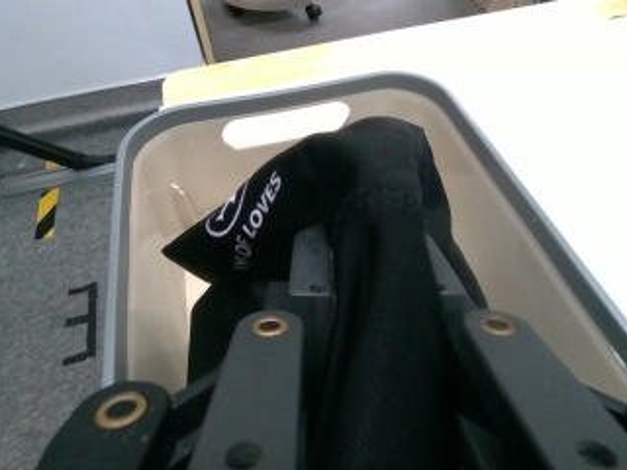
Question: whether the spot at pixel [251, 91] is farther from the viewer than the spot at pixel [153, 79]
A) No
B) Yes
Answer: A

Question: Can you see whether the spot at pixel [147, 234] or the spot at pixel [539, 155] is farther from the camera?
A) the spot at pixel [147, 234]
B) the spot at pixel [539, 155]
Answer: B

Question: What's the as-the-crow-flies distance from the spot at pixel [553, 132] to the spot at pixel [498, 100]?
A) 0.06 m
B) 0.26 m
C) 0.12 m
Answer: A

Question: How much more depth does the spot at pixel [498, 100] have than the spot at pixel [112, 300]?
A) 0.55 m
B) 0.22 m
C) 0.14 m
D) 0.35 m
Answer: B

